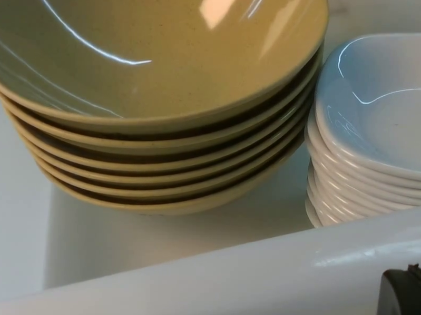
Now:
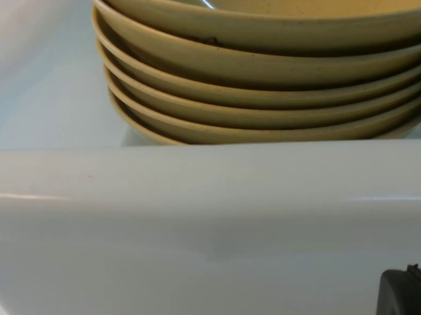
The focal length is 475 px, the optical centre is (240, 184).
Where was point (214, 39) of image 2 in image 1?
[118, 133]
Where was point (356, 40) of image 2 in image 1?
[234, 116]
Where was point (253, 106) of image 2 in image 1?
[162, 172]
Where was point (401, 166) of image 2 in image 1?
[266, 266]
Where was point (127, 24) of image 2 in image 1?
[39, 123]
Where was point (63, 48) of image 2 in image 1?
out of view
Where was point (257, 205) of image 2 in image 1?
out of view
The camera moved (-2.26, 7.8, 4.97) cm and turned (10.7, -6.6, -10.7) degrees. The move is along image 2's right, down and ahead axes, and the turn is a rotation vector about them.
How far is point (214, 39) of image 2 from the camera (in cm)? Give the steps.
In image 1: (118, 133)
Lens distortion: small
With the camera's turn undone = (118, 133) rotated by (-10.7, 6.6, 10.7) degrees = (178, 206)
Parallax in y = 206 - 39 = 167 px
Pixels from centre = 206 - 184 = 22 px
Depth = (focal length × move down - pixels from centre × move ahead) / parallax = (475 × 7.8 - 22 × 4.97) / 167 = (3705 - 109.34) / 167 = 3595.66 / 167 = 21.5 cm
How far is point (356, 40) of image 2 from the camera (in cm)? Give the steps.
In image 1: (234, 116)
Lens distortion: small
With the camera's turn undone = (234, 116) rotated by (-10.7, 6.6, 10.7) degrees = (293, 210)
Parallax in y = 210 - 40 = 170 px
Pixels from centre = 210 - 184 = 26 px
Depth = (focal length × move down - pixels from centre × move ahead) / parallax = (475 × 7.8 - 26 × 4.97) / 170 = (3705 - 129.22) / 170 = 3575.78 / 170 = 21.0 cm
